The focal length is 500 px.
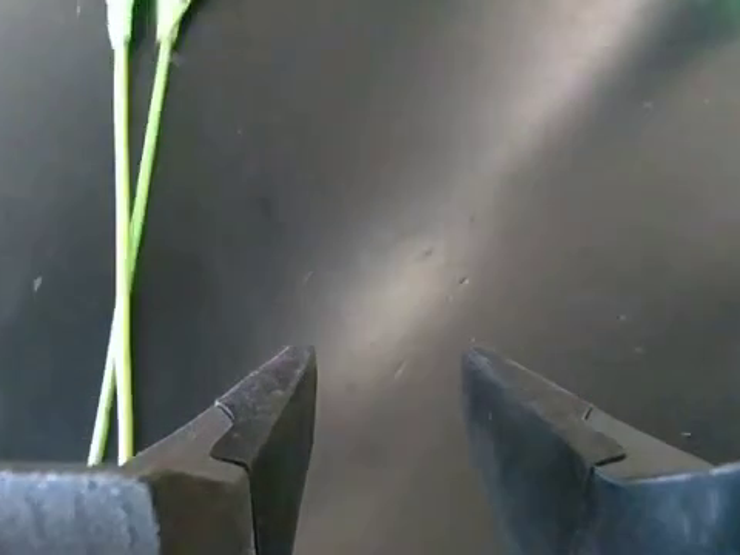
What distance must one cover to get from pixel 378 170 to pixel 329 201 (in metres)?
0.03

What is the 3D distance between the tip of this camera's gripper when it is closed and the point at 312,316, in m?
0.10

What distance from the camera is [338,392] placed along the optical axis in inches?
8.10

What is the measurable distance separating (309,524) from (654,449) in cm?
15.9

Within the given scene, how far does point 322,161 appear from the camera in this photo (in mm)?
227

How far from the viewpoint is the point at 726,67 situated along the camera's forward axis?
304 mm

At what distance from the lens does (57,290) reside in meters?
0.19

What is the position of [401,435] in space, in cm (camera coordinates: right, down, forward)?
(1.3, 6.6, 20.8)

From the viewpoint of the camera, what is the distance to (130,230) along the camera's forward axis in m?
0.20

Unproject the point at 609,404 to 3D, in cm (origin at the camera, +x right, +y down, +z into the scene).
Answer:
(11.1, 5.9, 23.5)

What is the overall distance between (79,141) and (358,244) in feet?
0.41

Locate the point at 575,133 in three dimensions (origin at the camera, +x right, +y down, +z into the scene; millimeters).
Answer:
(108, -76, 266)

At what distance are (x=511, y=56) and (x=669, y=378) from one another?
182mm

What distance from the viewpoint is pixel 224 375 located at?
196 millimetres

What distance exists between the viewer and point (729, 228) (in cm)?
27.6

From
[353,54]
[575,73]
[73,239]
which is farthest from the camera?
[575,73]

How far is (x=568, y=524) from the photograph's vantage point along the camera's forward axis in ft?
0.21

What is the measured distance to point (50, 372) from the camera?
0.18 metres

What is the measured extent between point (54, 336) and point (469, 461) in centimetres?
17.4

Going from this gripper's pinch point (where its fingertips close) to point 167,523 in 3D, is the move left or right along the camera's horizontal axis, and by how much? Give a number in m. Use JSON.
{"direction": "left", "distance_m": 0.020}

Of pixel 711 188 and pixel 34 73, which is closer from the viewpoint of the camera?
pixel 34 73

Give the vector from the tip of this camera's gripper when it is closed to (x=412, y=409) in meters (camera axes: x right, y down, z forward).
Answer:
(0.012, 0.036, 0.102)

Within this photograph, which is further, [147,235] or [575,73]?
[575,73]

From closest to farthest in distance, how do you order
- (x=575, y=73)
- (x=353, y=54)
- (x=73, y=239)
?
(x=73, y=239) → (x=353, y=54) → (x=575, y=73)

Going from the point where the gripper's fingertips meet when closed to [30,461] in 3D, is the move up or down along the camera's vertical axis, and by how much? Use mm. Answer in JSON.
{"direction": "down", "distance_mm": 46}

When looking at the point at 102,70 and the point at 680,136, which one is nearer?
the point at 102,70
